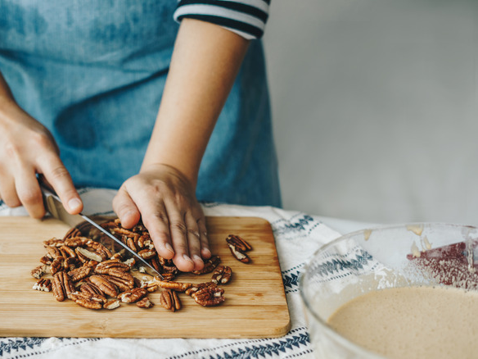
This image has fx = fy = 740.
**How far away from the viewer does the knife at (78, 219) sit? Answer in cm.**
approximately 73.0 centimeters

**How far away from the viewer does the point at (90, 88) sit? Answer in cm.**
approximately 86.6 centimeters

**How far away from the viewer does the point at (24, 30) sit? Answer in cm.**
approximately 84.5 centimeters

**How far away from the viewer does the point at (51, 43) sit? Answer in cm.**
approximately 84.3 centimeters

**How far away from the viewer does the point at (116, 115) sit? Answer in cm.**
approximately 88.4 centimeters

